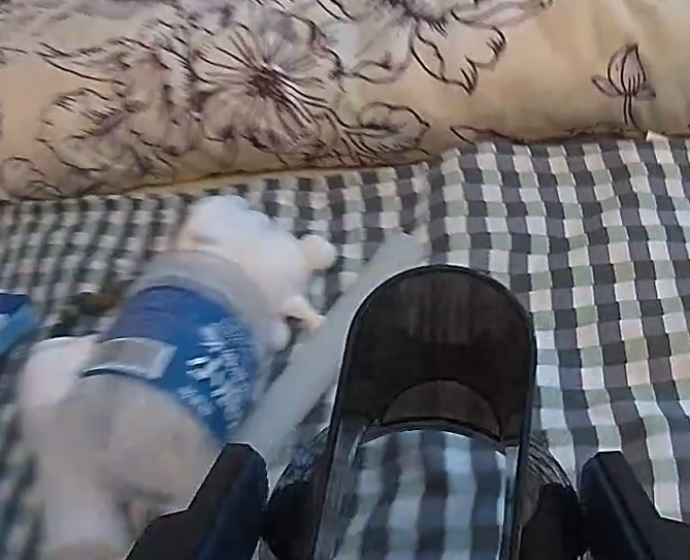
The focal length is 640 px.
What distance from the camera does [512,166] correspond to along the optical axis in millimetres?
313

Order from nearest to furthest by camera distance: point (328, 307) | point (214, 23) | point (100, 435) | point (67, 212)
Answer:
point (100, 435)
point (328, 307)
point (214, 23)
point (67, 212)

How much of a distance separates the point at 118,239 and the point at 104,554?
202 millimetres

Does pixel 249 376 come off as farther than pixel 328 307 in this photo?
No

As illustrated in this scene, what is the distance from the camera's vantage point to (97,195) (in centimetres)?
39.5

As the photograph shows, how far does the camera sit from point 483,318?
0.093 m

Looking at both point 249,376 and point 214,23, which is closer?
point 249,376

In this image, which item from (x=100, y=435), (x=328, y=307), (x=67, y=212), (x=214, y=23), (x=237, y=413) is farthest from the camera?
(x=67, y=212)

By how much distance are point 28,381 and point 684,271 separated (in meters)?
0.294

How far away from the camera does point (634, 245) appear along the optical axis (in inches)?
10.62

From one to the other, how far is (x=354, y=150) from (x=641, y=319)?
18.2cm

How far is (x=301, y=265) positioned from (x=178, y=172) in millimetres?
141

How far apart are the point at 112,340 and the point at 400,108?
0.199 metres

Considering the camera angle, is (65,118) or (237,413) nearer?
(237,413)

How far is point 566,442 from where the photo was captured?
0.218 metres

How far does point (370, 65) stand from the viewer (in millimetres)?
335

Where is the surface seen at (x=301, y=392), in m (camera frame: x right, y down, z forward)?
(-0.018, 0.046, 0.259)

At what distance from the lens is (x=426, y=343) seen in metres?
0.093

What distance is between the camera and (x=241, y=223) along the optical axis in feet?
0.944

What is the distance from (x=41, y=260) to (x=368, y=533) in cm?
26.6

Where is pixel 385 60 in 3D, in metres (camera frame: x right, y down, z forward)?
(0.020, -0.120, 0.333)

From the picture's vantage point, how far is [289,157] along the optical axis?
364 millimetres

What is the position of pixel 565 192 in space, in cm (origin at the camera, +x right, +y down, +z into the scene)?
(10.9, -4.4, 30.1)
